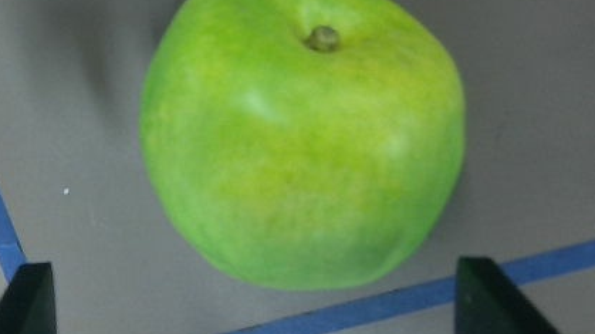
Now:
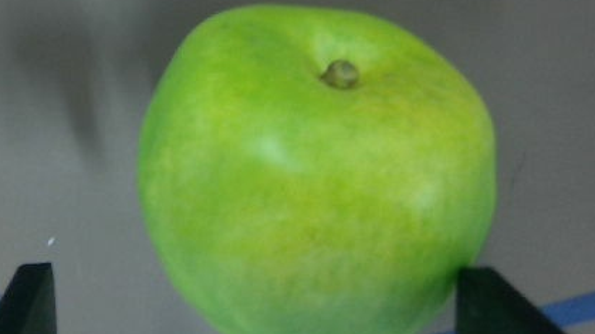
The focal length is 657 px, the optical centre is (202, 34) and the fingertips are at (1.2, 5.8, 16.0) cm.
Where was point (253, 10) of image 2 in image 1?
out of view
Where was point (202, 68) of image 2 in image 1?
[194, 31]
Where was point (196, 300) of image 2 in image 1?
[190, 236]
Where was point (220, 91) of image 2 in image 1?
[210, 51]
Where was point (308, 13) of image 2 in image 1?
out of view
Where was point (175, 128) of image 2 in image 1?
[170, 84]
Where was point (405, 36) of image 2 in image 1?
[386, 4]
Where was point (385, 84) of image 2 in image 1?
[362, 48]
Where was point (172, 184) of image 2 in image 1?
[168, 133]
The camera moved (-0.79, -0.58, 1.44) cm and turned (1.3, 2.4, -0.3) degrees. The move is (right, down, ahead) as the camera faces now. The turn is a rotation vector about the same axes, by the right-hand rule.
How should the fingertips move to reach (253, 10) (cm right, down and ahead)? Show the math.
In image 1: out of view, so can't triangulate
Depth ≈ 16.1 cm
Right of the camera = (x - centre x) · depth / focal length = (253 - 202) · 16.1 / 657 = 1.2 cm
Down from the camera = (y - centre y) · depth / focal length = (10 - 34) · 16.1 / 657 = -0.6 cm
From the fingertips = (right, down, depth) - fingertips = (1.2, -0.6, 16.1) - (1.2, 5.8, 16.0) = (0.0, -6.4, 0.1) cm
Between the fingers? no
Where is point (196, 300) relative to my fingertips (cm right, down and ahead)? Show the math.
In image 1: (190, 236)
Lens distortion: small
Without the rotation = (190, 236) rotated by (-1.3, -2.4, 0.3) degrees = (161, 253)
Shift in y = 253 - 300 = -47 px
Pixels from centre = 253 - 34 = 219 px
Depth = (focal length · move down - pixels from centre · move ahead) / shift = (657 · (-0.58) - 219 · 1.44) / (-47) = (-381.06 - 315.36) / (-47) = -696.42 / (-47) = 14.8 cm
Right of the camera = (x - centre x) · depth / focal length = (196 - 202) · 14.8 / 657 = -0.1 cm
Down from the camera = (y - centre y) · depth / focal length = (300 - 34) · 14.8 / 657 = 6.0 cm
From the fingertips = (right, down, depth) - fingertips = (-0.1, 6.0, 14.8) - (1.2, 5.8, 16.0) = (-1.3, 0.2, -1.2) cm
Between the fingers? yes
